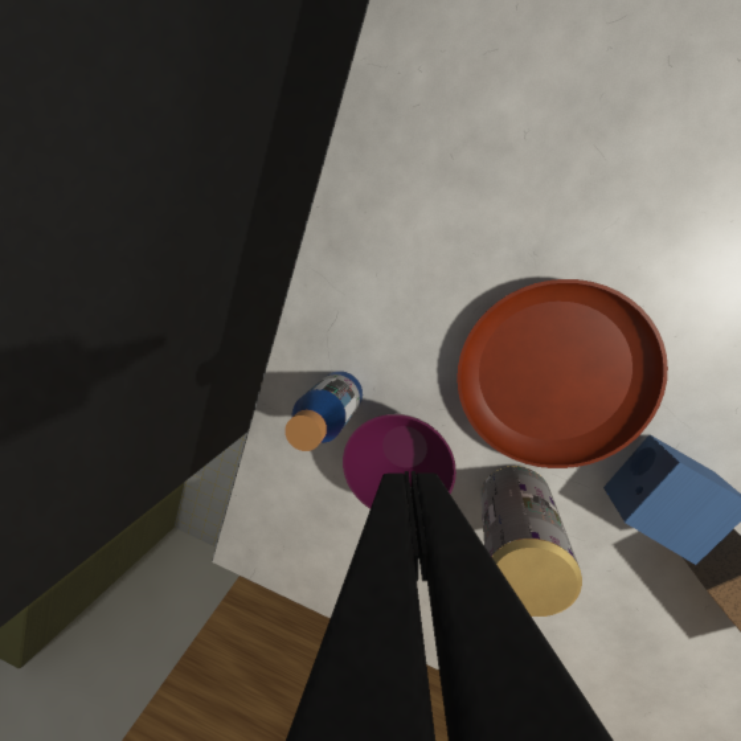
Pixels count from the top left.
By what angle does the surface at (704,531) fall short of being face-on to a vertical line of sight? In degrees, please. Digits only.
0
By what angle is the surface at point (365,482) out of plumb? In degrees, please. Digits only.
28
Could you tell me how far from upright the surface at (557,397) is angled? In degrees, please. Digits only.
90
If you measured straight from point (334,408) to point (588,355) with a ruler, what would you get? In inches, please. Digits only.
8.9
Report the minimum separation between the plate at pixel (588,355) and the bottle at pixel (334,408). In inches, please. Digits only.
3.7
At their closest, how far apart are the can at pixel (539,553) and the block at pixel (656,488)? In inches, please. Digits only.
1.9
